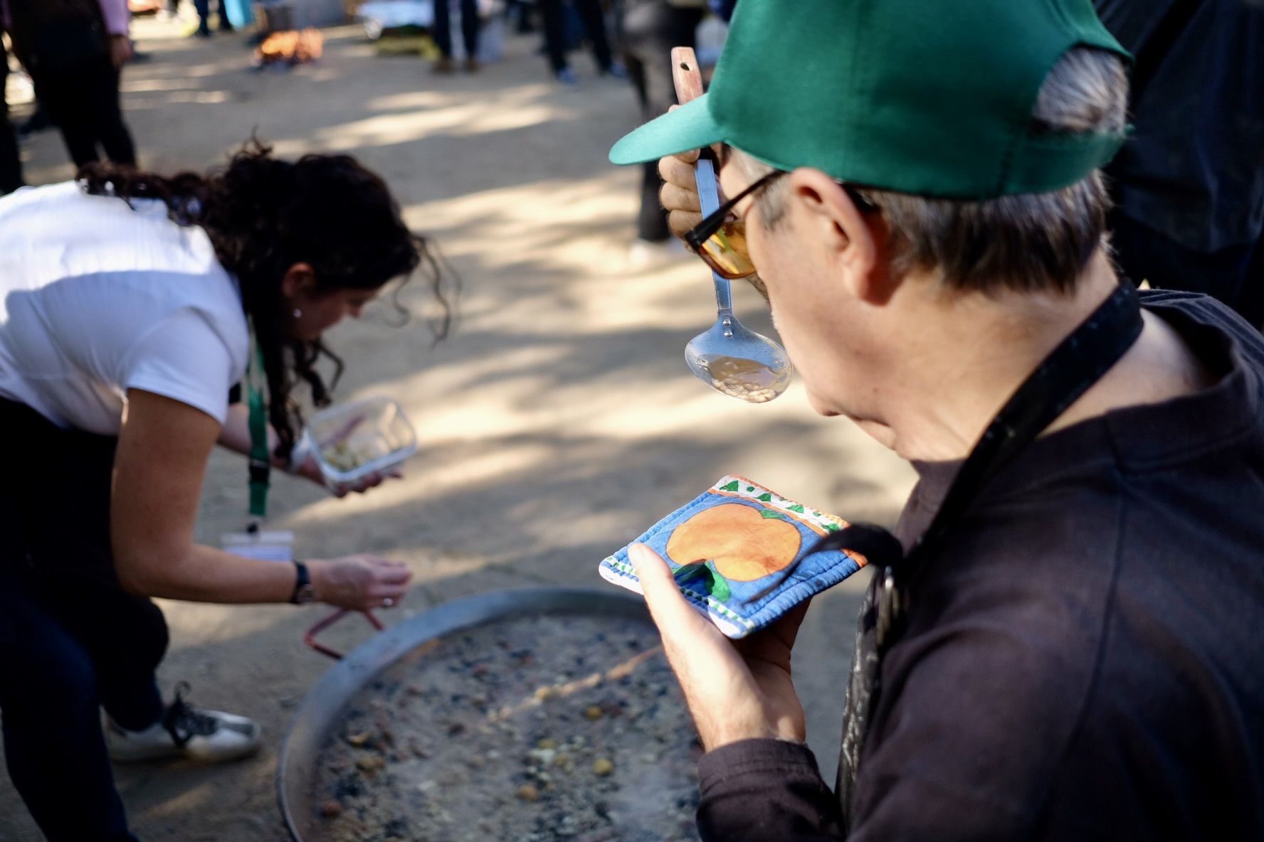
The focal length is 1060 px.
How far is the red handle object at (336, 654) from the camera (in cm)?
237.5
